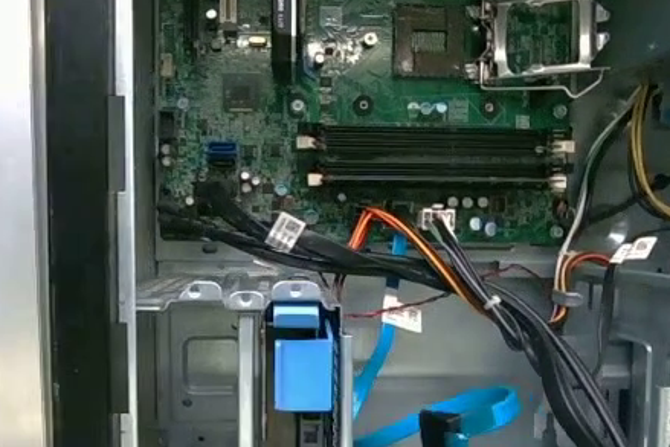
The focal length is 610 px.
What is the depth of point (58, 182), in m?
0.20
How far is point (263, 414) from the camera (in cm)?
22.5
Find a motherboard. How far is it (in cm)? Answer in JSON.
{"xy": [328, 26], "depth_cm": 35.1}
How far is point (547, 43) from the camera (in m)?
0.36
